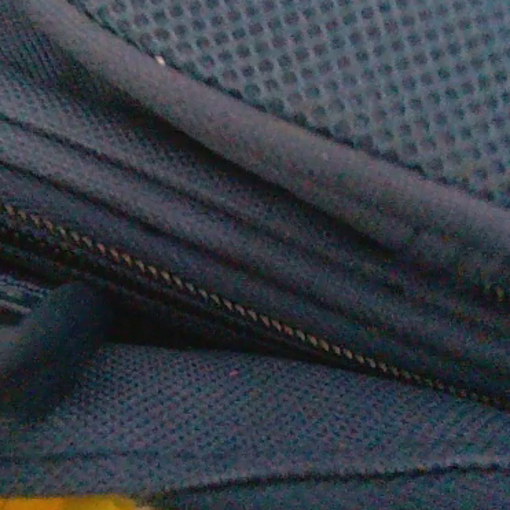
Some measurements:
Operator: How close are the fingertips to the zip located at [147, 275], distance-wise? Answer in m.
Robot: 0.031
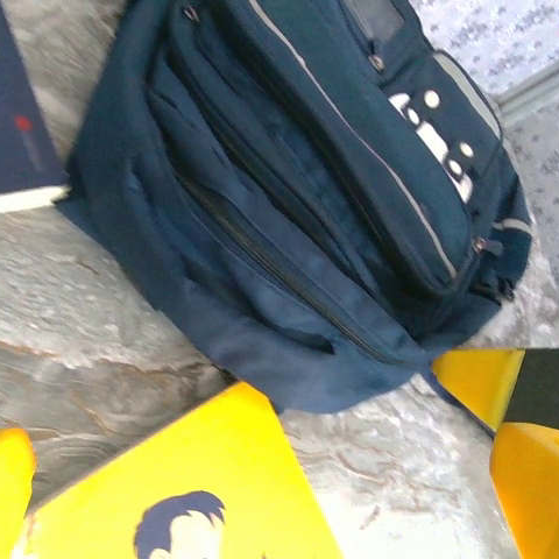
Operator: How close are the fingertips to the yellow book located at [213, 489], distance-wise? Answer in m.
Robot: 0.152
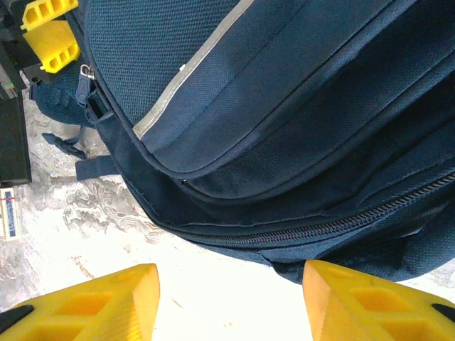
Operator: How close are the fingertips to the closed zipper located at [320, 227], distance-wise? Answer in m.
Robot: 0.047
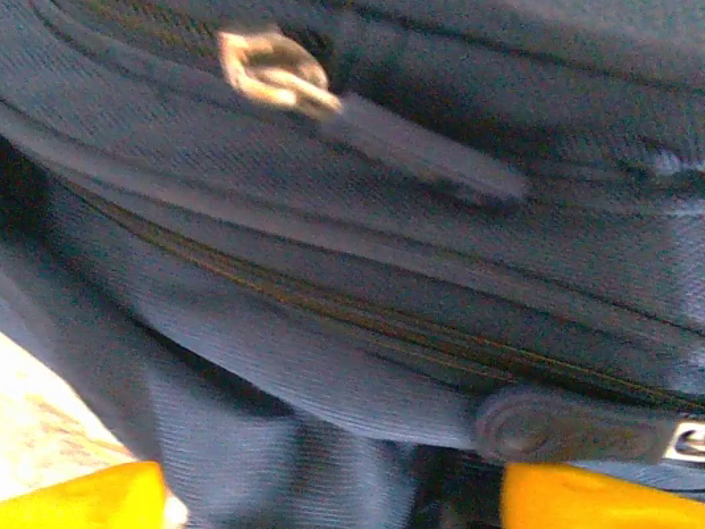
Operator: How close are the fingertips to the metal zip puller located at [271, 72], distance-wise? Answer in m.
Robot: 0.069
